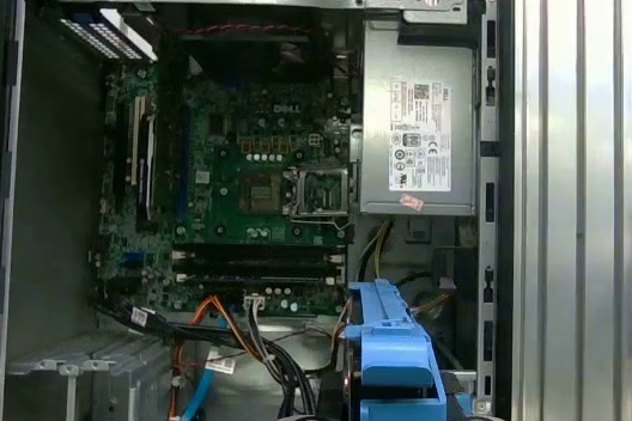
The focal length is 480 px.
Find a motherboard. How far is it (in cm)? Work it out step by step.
Pixel: (226, 200)
Edge pixels: (101, 184), (350, 197)
Size in the image = sqrt((350 - 101)^2 + (197 - 184)^2) = 249 px
Real size ≈ 24.4 cm
Distance = focal length * real size / size in the image = 480 * 24.4 / 249 = 47.0 cm
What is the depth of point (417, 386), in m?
0.120
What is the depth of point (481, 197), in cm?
31.8
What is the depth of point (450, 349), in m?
0.414
